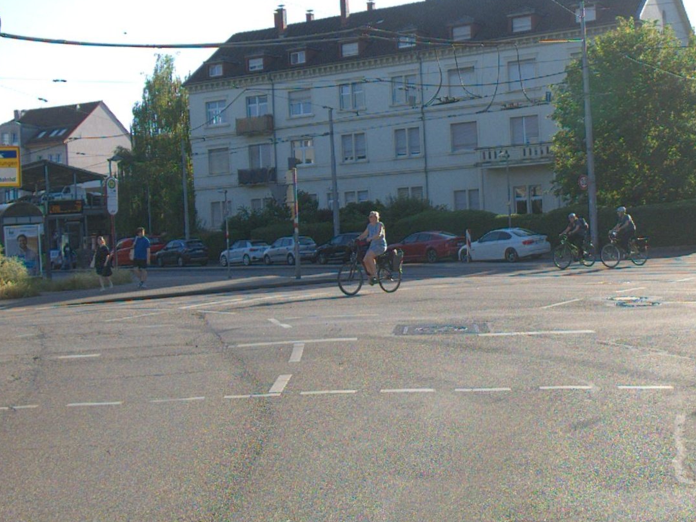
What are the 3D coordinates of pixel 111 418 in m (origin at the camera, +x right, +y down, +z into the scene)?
(-1.94, 1.23, 8.78)

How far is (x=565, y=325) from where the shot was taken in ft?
45.3

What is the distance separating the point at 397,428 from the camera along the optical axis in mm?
7740

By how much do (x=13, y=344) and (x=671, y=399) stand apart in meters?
9.82

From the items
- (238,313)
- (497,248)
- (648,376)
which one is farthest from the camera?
(497,248)

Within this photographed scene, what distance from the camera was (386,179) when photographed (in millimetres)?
73266

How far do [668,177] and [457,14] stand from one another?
1224 inches

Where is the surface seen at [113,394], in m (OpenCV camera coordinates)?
(-2.20, 1.19, 10.04)

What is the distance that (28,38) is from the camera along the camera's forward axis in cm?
3289

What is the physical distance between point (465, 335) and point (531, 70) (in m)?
56.5

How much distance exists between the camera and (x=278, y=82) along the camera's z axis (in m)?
77.8

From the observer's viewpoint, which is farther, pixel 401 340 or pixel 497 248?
pixel 497 248

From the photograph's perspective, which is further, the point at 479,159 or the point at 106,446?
the point at 479,159

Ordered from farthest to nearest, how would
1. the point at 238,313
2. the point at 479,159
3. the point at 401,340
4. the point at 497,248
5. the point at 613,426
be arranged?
1. the point at 479,159
2. the point at 497,248
3. the point at 238,313
4. the point at 401,340
5. the point at 613,426

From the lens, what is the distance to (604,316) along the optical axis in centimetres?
1479

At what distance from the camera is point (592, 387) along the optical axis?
30.1ft

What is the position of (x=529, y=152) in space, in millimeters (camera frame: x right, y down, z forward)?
(11584, -6577, 65659)

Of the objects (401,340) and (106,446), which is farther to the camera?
(401,340)

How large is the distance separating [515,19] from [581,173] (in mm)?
26737

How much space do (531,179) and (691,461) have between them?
62.0 m

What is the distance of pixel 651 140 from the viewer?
175 ft

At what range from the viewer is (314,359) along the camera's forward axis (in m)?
11.4

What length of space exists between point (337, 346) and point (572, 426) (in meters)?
5.21
